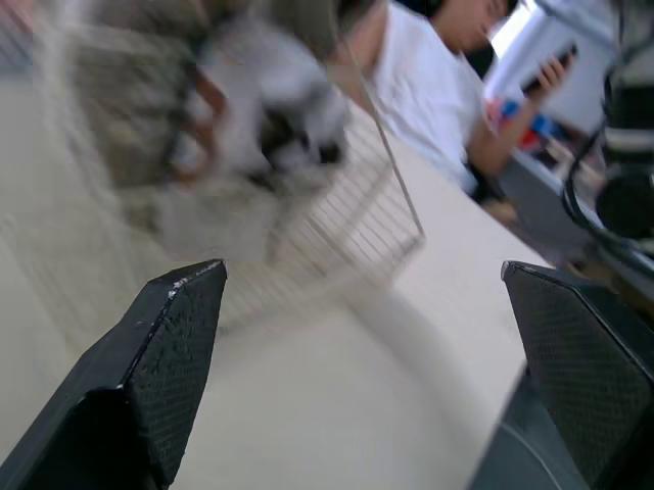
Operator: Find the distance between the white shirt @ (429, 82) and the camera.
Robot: 43.4 in
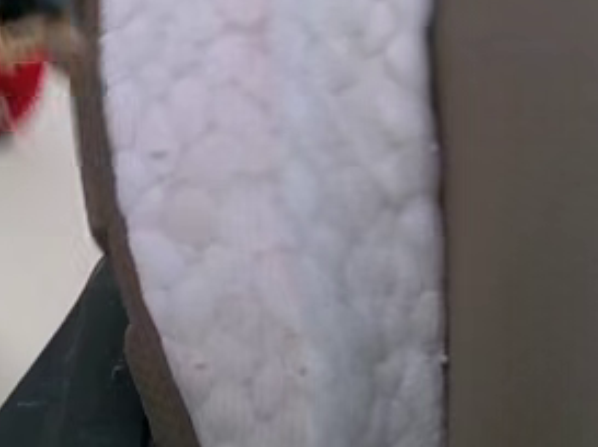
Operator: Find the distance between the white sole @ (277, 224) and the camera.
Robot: 2.2 in
